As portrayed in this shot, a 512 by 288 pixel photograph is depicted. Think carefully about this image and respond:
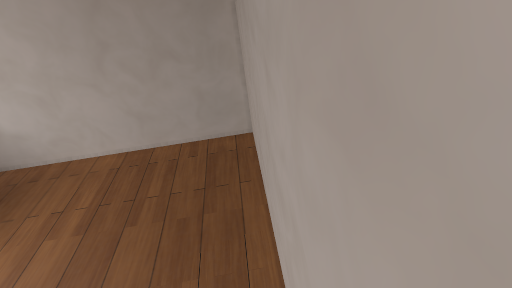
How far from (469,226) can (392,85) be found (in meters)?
0.103

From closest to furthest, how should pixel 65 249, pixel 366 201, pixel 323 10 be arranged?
1. pixel 366 201
2. pixel 323 10
3. pixel 65 249

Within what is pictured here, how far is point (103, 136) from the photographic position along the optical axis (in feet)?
10.890

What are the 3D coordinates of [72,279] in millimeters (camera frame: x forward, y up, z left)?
(2021, -1121, 1518)

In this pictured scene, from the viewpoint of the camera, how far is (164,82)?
300.6cm

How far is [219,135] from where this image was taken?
353.3 cm

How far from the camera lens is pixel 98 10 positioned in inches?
98.79

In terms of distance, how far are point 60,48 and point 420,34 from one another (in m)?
3.498

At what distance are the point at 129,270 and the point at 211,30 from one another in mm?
2493

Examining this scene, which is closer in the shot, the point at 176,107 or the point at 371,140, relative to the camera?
the point at 371,140

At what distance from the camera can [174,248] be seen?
215.4 cm

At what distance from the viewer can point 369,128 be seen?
22.6 centimetres

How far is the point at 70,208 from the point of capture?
2.696 meters

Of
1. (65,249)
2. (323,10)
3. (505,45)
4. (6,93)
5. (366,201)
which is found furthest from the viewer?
(6,93)

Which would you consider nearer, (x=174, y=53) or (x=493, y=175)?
(x=493, y=175)

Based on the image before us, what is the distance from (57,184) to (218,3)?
2932 mm

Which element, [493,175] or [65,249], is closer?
[493,175]

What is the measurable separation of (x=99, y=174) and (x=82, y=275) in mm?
1422

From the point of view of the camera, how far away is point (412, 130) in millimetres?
169

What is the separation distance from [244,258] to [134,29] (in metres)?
2.579

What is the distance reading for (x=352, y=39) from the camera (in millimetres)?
232

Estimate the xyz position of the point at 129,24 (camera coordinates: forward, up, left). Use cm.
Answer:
(261.3, 127.8, 135.3)

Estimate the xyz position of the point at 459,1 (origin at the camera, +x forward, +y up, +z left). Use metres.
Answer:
(0.120, 0.070, -0.100)
